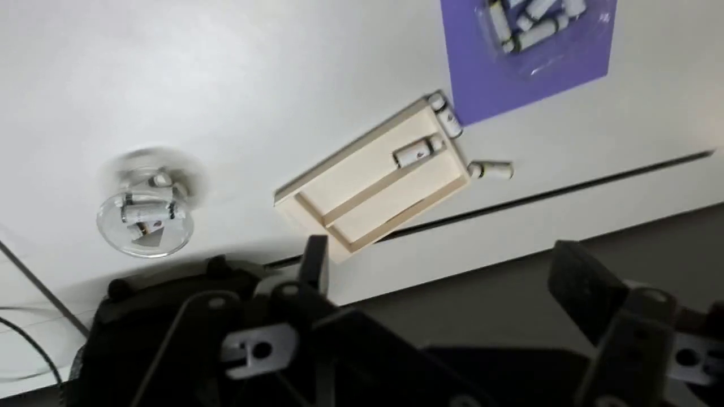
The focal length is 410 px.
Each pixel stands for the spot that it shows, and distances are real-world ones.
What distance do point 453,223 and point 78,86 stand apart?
24.63 inches

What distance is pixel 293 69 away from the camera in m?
0.555

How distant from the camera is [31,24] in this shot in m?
0.460

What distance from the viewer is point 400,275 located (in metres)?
0.860

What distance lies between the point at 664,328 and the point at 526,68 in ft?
2.009

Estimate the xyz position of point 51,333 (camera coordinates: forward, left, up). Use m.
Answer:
(0.738, 0.554, -0.227)

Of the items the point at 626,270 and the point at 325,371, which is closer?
the point at 325,371

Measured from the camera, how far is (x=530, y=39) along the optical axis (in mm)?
576

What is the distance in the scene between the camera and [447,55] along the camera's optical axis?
0.592 m

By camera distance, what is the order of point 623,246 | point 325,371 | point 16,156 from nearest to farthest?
1. point 325,371
2. point 16,156
3. point 623,246

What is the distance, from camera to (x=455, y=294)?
0.886 meters

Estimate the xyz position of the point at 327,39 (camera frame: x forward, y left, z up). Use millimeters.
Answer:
(543, 47, 217)

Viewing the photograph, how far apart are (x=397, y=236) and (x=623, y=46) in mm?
481

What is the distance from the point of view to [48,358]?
2.478ft

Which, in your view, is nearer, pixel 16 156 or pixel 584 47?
pixel 16 156

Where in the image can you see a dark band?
[431, 146]

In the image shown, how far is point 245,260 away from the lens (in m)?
0.743

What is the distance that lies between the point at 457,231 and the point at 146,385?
30.48 inches
